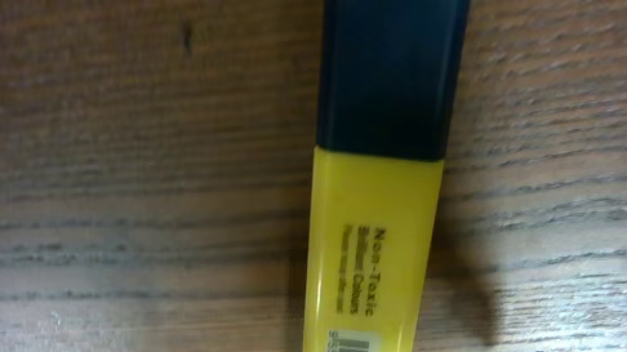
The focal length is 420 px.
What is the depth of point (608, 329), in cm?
10.4
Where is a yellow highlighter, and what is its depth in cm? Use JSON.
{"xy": [394, 39], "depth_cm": 6.9}
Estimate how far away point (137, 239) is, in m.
0.106
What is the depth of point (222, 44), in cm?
8.9
